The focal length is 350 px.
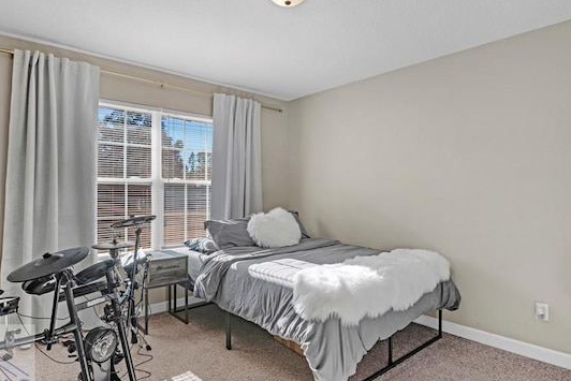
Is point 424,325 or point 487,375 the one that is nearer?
point 487,375

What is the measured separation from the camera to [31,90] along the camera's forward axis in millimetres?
2786

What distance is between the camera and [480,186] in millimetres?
2982

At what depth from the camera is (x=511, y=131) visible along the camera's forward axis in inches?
111

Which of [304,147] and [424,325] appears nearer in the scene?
[424,325]

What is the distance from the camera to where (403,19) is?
2.56m

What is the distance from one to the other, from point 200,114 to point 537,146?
10.5 feet

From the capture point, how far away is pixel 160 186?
12.0ft

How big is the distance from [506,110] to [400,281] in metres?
1.67

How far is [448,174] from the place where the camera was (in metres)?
3.19

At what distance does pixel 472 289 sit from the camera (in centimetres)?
301

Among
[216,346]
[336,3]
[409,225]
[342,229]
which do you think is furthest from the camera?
[342,229]

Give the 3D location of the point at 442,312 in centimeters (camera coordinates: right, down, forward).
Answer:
(142, 111, 317)

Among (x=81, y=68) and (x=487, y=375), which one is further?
(x=81, y=68)

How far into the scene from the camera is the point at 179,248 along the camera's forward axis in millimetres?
3755

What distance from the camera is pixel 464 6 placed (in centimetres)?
238

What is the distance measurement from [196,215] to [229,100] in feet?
4.56

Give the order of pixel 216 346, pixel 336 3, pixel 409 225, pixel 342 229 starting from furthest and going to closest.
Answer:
1. pixel 342 229
2. pixel 409 225
3. pixel 216 346
4. pixel 336 3

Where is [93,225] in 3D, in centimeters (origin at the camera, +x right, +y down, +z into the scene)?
(-171, 32, 308)

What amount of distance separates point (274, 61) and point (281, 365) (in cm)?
265

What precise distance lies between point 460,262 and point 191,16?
9.71 ft

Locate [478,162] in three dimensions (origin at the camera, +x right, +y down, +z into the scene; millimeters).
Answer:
(1642, -238, 3001)

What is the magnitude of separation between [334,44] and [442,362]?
104 inches
